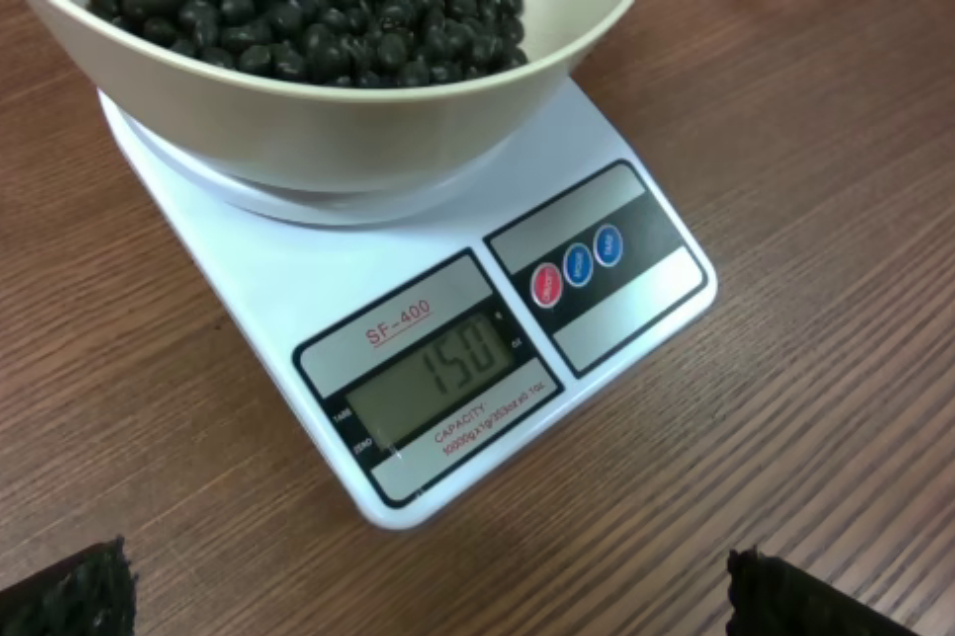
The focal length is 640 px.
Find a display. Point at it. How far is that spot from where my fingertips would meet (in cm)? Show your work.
Where the fingertips would meet: pixel (441, 584), depth ≈ 9.5 cm
Display: pixel (459, 362), depth ≈ 20.0 cm
Ahead = object depth - fingertip depth = 20.0 - 9.5 = 10.5 cm
Right of the fingertips ≈ 0.4 cm
Down from the fingertips ≈ -3.2 cm
Total distance = sqrt(ahead^2 + right^2 + down^2) = sqrt(10.5^2 + 0.4^2 + (-3.2)^2) = 11.0 cm
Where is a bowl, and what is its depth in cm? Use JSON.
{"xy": [297, 137], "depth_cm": 13.6}
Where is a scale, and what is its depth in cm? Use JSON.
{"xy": [441, 322], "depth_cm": 20.1}
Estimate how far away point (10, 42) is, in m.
0.23
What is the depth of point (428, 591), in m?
0.20
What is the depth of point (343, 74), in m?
0.18
